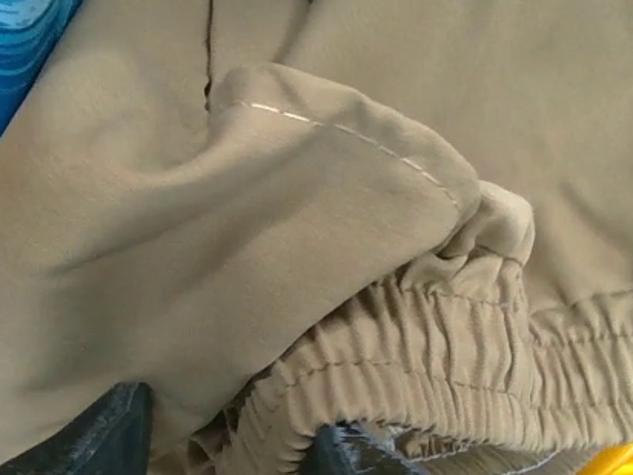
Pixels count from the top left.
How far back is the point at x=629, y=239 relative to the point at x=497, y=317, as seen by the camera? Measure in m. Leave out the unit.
0.040
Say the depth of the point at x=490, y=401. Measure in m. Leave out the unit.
0.142
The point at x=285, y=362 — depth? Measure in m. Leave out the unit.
0.126
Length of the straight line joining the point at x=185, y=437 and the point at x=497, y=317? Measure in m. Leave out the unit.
0.073
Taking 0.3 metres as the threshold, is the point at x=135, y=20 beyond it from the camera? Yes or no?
No
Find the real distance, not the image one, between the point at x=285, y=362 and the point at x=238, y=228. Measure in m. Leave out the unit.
0.027
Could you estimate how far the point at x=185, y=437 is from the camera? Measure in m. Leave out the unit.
0.138
